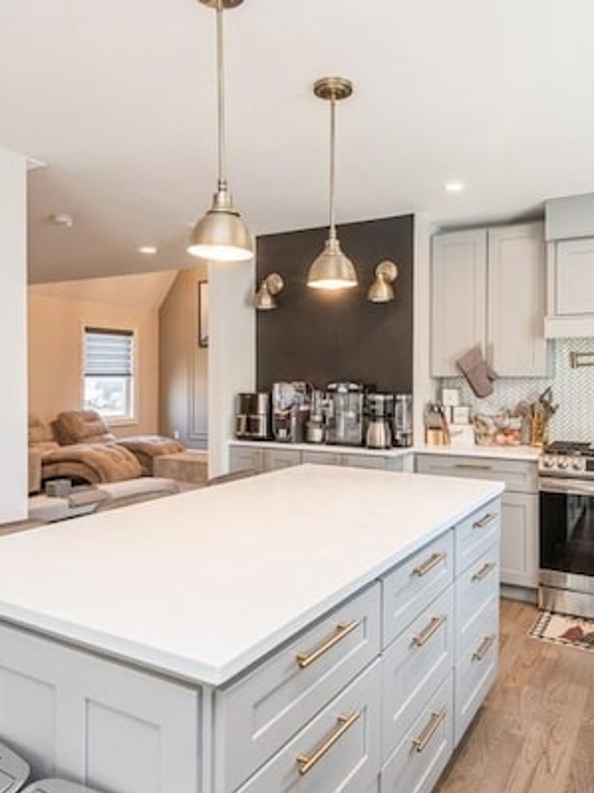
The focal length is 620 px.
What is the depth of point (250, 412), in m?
4.78
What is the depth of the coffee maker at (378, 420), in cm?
427.3
